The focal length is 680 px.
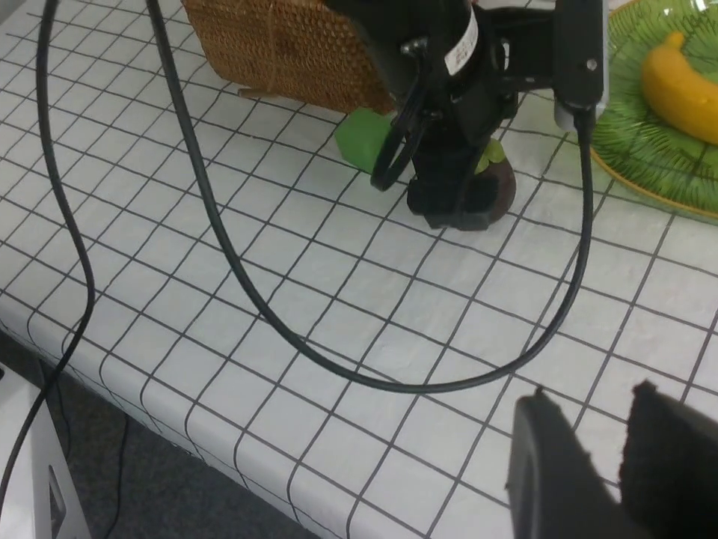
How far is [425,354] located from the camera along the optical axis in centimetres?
47.6

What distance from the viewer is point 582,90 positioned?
39.3 cm

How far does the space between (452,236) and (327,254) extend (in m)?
0.10

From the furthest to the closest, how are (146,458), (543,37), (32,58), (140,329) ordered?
(146,458)
(32,58)
(140,329)
(543,37)

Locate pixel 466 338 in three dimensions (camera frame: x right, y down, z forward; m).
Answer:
(0.075, 0.048, 0.475)

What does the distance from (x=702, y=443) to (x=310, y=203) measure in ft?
1.64

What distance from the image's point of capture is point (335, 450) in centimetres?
45.2

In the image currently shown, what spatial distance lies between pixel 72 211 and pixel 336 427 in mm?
363

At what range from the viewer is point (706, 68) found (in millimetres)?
558

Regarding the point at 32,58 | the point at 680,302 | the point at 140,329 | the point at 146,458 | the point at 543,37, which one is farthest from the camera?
the point at 146,458

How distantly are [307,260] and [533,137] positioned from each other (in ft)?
0.68

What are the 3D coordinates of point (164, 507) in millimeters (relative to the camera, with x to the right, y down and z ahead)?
(-386, 473, 1329)

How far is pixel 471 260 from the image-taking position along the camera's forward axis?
1.670 feet

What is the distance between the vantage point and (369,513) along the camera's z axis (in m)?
0.42

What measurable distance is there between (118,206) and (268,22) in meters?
0.22

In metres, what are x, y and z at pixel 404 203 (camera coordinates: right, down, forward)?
(0.037, -0.054, 0.555)

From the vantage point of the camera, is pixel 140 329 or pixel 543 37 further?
pixel 140 329

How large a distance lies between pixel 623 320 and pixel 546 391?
72 mm

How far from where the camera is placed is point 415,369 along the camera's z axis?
1.546 ft

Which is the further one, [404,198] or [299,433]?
[404,198]

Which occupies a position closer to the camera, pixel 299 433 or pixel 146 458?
pixel 299 433

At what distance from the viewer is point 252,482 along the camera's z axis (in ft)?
1.56

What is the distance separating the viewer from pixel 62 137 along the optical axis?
2.369ft
